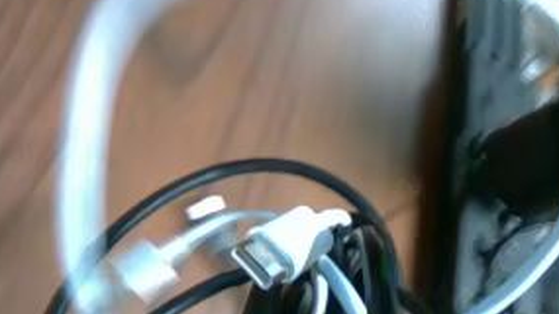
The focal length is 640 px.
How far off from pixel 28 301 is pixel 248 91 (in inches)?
6.03

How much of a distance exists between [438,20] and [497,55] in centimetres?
5.2

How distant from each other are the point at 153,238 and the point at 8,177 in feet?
0.20

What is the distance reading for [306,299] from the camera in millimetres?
103

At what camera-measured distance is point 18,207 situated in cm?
27.4

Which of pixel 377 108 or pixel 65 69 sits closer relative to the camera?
pixel 65 69

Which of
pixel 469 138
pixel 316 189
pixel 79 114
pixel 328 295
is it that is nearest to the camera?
pixel 328 295

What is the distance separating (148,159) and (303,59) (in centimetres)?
12.0

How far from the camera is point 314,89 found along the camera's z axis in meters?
0.38

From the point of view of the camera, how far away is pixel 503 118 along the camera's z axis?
0.42m

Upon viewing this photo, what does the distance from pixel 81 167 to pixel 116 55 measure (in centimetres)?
6.1

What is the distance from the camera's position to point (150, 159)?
1.020ft

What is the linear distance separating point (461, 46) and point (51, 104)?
0.28 meters

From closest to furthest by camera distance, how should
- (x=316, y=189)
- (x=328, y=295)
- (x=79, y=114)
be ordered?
(x=328, y=295) < (x=79, y=114) < (x=316, y=189)

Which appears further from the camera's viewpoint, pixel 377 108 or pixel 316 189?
pixel 377 108

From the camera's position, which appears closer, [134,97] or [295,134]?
[134,97]

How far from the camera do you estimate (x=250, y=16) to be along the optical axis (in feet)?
1.24

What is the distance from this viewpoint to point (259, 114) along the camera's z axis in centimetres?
35.3

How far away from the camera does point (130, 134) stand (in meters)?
0.31

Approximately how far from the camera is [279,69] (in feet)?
1.22

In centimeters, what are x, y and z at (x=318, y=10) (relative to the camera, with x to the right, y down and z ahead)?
(2.6, -9.0, 40.8)

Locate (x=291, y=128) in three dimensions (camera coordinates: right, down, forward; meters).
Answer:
(0.008, -0.015, 0.360)

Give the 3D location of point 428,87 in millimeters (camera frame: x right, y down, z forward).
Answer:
(103, -48, 436)
